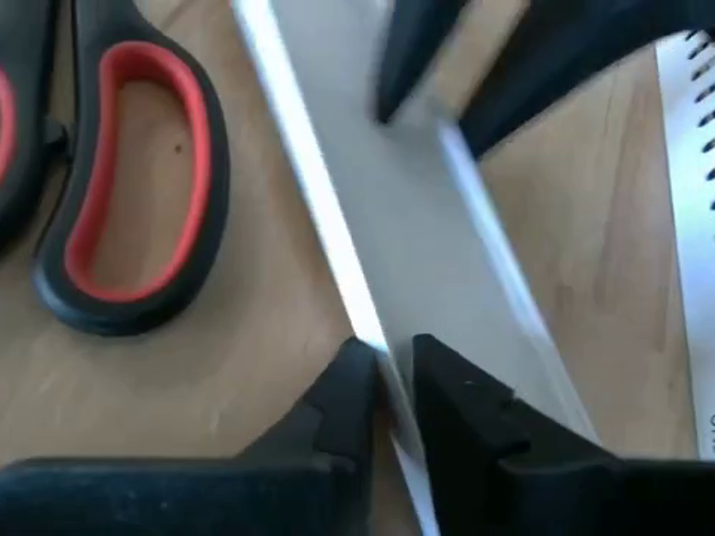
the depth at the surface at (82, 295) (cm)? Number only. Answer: 7.2
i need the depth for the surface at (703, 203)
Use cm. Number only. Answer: 14.8
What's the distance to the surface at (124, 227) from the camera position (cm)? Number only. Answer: 8.2
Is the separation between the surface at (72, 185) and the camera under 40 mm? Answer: Nope.
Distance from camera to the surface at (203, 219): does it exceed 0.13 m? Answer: Nope.
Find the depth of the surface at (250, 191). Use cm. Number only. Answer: 9.3
